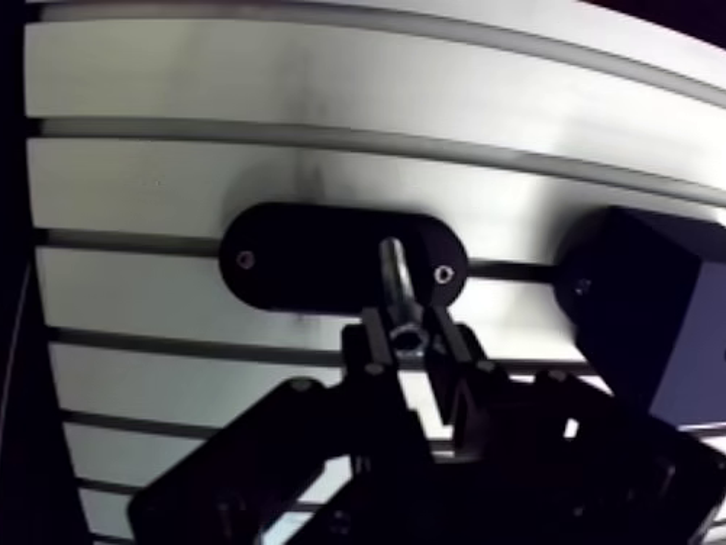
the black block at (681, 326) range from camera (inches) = 7.3
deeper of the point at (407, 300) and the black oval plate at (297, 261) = black oval plate at (297, 261)
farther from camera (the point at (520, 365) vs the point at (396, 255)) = point at (520, 365)
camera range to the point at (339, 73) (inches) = 8.2
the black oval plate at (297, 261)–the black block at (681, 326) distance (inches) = 6.0
